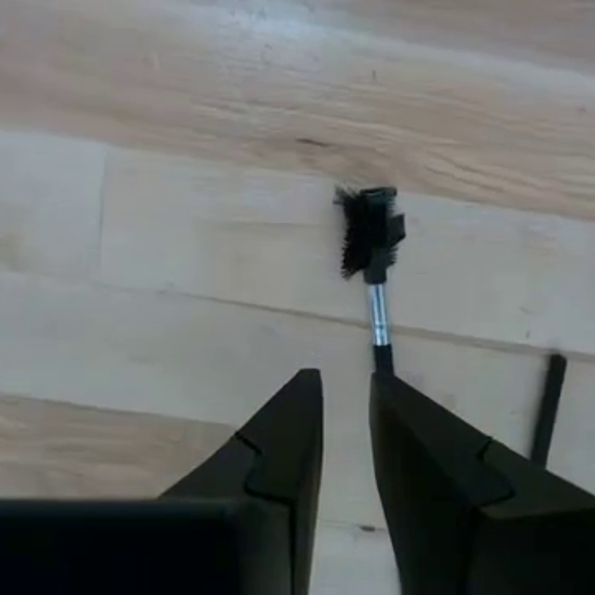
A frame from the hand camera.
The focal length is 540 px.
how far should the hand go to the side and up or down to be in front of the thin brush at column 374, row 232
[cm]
Right: 1.4 cm, up: 1.6 cm
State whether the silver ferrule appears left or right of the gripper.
Right
